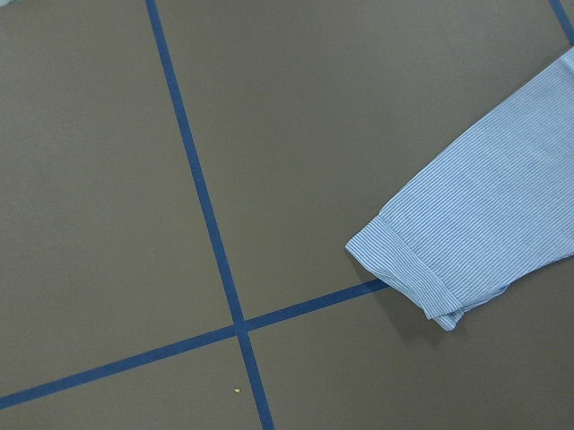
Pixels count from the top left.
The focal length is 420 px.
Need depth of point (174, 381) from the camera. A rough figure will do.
370 mm

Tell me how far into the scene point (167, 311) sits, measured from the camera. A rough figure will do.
382 mm

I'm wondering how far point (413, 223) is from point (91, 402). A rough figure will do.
330 mm

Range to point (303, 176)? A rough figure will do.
402 mm

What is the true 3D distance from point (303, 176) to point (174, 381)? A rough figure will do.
220 mm

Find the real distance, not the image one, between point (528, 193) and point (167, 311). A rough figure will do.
353 mm

